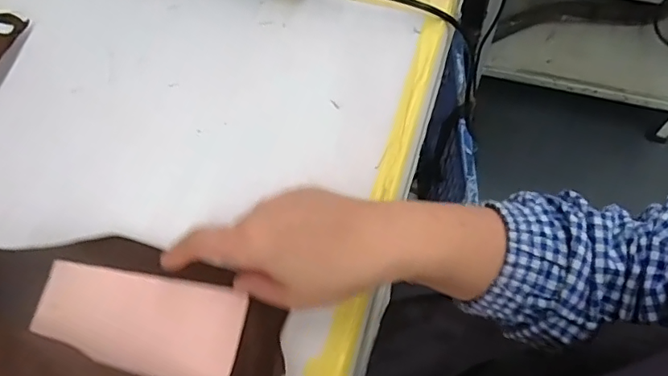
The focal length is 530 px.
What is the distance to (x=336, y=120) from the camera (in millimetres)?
451

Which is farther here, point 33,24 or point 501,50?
point 501,50

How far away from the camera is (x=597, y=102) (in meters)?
1.22

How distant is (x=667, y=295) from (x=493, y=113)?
106.1 cm

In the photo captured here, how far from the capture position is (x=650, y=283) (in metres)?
0.32

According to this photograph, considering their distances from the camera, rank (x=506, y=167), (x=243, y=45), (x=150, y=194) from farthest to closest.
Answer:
(x=506, y=167) > (x=243, y=45) > (x=150, y=194)

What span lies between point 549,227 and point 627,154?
45.32 inches

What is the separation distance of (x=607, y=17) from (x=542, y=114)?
0.29 meters

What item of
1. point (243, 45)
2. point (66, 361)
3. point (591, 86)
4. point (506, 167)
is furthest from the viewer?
point (506, 167)

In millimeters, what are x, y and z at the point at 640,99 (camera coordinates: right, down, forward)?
(698, -202, 1166)

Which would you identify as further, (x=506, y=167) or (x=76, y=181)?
(x=506, y=167)

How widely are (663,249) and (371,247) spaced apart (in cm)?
18.6

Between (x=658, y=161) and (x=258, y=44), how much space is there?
1.21 metres

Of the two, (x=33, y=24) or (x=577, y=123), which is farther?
(x=577, y=123)

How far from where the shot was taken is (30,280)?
0.39 metres

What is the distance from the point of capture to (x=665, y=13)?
46.66 inches

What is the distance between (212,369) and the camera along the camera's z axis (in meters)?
0.36

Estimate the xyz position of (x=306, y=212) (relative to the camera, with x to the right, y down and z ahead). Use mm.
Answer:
(-17, 15, 323)

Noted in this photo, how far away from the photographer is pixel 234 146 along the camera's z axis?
1.471ft

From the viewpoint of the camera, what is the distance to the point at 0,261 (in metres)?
0.38

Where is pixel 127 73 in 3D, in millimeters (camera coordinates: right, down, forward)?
(-183, -102, 476)

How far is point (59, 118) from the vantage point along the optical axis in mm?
465

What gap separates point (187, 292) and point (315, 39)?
25.5 cm
